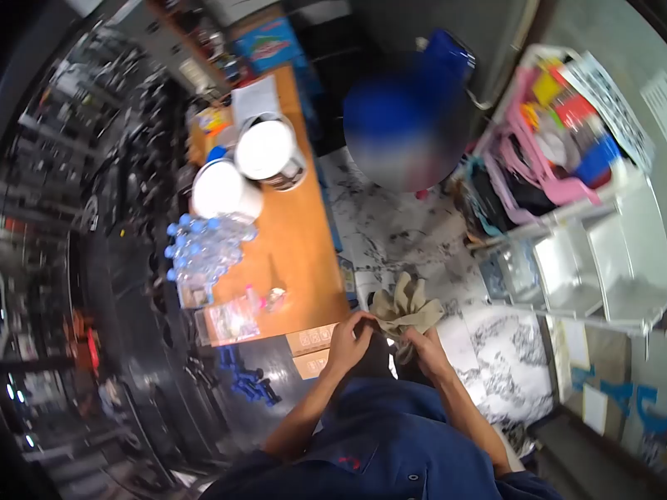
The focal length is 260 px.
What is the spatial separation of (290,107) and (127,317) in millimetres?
2836

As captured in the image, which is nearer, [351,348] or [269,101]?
[351,348]

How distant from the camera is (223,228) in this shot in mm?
809

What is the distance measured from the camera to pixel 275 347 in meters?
1.796

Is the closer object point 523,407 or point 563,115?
point 563,115

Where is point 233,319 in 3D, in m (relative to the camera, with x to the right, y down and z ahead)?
(-0.388, 0.264, 0.913)

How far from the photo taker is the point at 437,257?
5.088 ft

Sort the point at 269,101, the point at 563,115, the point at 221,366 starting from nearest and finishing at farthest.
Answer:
the point at 563,115
the point at 269,101
the point at 221,366

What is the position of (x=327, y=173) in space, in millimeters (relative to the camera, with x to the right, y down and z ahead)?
(-48, -544, 1772)

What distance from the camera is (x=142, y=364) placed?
2184 millimetres

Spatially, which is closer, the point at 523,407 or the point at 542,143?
the point at 542,143

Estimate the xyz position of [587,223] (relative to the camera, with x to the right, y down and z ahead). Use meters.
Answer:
(0.647, -0.071, 0.416)

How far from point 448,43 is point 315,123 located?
1.143 m

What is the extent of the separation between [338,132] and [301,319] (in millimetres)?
1527

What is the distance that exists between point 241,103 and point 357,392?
1.304 meters

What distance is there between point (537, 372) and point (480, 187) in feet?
5.011

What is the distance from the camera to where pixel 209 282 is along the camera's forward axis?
937 millimetres

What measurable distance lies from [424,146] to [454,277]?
0.867 m

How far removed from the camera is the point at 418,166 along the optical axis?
1.568m

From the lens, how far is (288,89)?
3.403 feet

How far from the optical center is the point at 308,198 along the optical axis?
897mm

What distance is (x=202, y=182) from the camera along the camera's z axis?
787 mm

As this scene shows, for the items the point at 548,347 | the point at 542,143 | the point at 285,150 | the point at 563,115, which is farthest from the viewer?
the point at 548,347
